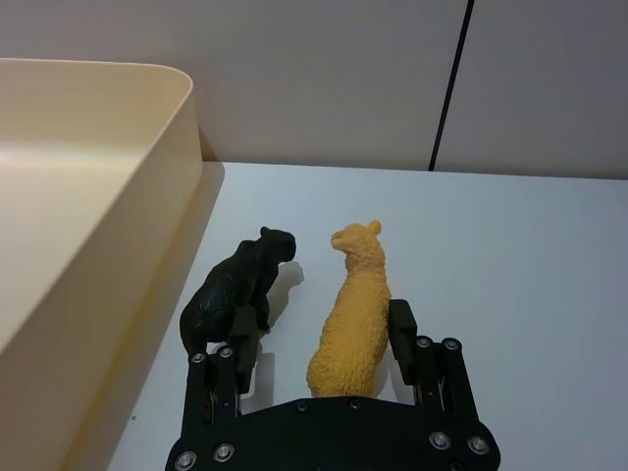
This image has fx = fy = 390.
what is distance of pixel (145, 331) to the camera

22.4cm

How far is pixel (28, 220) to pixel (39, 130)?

8.9cm

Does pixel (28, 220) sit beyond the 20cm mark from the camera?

yes

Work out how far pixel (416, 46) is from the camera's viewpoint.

28.7cm

